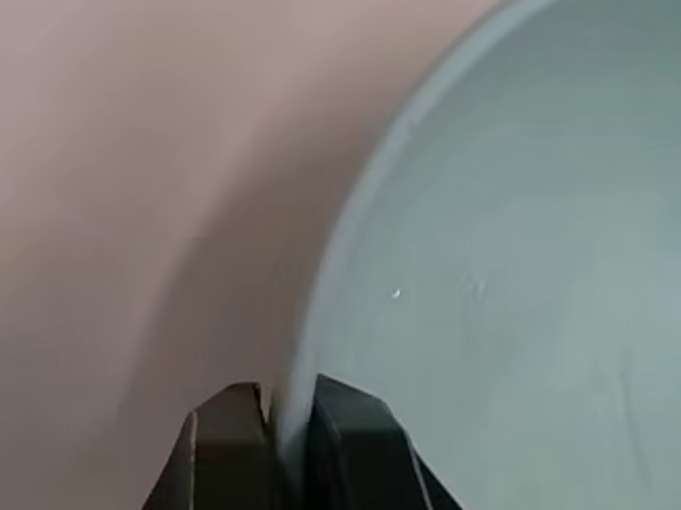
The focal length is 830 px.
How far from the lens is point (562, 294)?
13.1cm

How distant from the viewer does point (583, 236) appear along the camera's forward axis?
0.13 m

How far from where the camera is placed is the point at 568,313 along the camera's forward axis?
13.2 cm

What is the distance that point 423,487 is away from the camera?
71mm

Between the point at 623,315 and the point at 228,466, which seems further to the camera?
the point at 623,315

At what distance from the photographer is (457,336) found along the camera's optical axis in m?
0.12

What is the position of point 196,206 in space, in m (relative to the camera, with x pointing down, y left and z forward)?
(-0.008, 0.026, 0.146)

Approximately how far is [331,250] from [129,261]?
0.233 ft

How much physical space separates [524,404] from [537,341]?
1.0cm

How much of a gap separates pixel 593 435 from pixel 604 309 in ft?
0.07

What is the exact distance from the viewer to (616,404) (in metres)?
0.14

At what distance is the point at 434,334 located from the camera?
121 mm

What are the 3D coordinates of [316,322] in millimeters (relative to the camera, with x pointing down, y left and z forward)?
(6, 2, 79)

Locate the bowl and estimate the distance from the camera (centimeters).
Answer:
[629, 357], 13.7 centimeters

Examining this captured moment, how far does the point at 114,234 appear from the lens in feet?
0.47
